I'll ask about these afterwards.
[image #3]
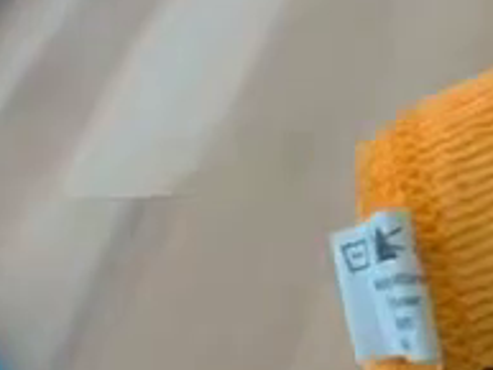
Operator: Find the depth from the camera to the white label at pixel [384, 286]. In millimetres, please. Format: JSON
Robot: {"result_mm": 110}
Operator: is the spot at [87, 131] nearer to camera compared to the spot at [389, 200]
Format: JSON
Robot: {"result": false}
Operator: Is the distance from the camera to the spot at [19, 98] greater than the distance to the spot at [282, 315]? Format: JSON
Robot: {"result": true}
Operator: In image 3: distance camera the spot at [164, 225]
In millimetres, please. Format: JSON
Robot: {"result_mm": 196}
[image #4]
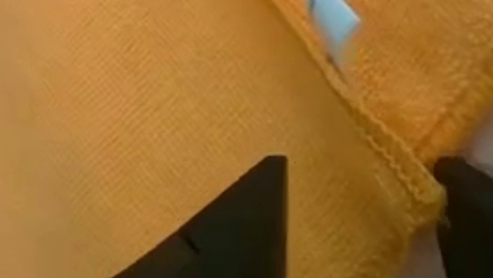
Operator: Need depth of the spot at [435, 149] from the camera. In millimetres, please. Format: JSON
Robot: {"result_mm": 111}
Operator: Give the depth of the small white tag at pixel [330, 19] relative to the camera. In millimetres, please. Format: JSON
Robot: {"result_mm": 125}
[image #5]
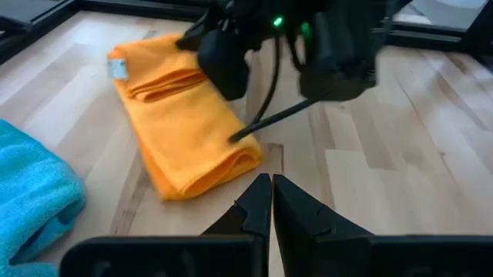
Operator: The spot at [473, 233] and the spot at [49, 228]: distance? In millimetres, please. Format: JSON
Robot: {"result_mm": 334}
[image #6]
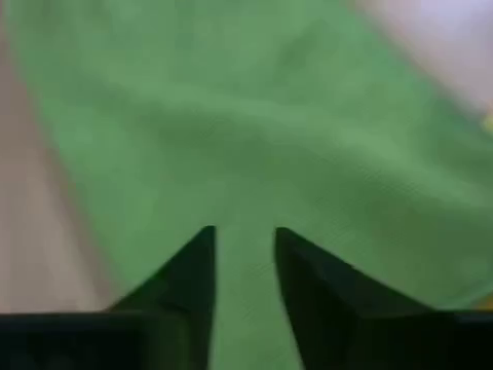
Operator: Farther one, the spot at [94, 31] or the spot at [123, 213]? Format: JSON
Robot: {"result": "spot at [94, 31]"}
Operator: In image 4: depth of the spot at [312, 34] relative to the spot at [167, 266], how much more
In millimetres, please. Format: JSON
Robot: {"result_mm": 61}
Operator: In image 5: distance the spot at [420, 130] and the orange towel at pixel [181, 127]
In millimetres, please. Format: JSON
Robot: {"result_mm": 287}
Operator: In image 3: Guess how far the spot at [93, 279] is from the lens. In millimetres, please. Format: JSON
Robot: {"result_mm": 196}
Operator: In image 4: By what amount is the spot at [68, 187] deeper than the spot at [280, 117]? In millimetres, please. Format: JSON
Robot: {"result_mm": 29}
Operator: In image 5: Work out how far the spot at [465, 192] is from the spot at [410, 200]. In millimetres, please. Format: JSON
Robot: {"result_mm": 65}
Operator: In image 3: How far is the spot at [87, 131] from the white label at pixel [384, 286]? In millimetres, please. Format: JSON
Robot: {"result_mm": 144}
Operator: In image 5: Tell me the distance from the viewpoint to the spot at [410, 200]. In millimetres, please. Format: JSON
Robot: {"result_mm": 235}
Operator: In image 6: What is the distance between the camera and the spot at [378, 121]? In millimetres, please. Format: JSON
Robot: {"result_mm": 184}
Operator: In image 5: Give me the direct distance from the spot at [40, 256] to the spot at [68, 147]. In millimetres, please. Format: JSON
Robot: {"result_mm": 106}
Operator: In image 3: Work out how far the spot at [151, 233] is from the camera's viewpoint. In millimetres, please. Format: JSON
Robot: {"result_mm": 196}
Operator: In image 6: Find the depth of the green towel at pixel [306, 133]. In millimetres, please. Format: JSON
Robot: {"result_mm": 184}
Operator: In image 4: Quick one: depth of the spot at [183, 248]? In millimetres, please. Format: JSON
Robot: {"result_mm": 71}
